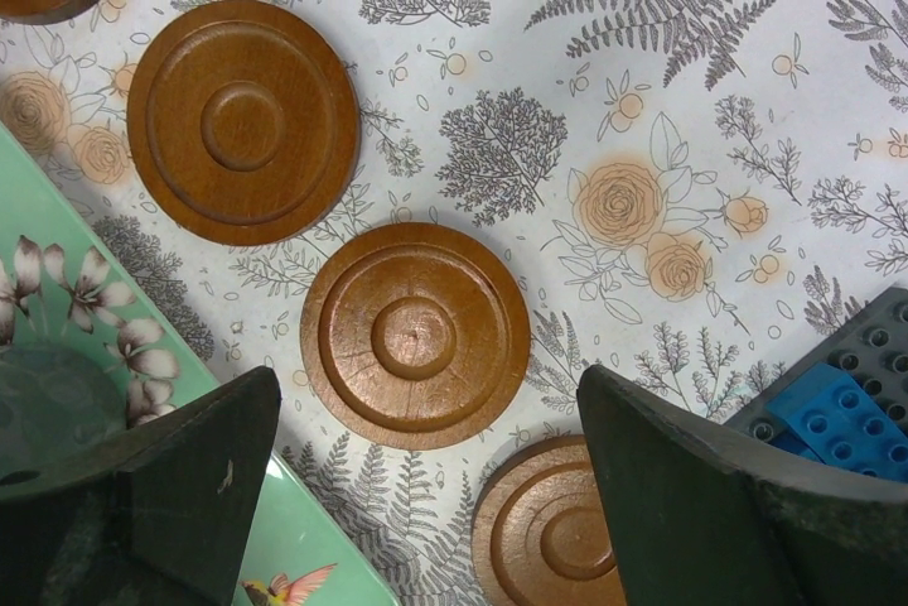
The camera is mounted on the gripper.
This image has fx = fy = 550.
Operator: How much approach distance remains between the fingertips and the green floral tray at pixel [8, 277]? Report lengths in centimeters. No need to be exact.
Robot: Approximately 11 centimeters.
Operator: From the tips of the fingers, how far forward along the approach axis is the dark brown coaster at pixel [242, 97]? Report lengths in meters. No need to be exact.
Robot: 0.15 meters forward.
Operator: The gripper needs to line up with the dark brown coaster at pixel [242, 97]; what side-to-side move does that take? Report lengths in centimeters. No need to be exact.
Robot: 9 centimeters to the left.
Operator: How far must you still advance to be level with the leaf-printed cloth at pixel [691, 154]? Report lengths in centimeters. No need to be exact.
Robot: About 13 centimeters.
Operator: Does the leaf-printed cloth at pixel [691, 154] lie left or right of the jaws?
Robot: Hmm, right.
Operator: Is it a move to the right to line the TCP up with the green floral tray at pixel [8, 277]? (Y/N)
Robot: N.
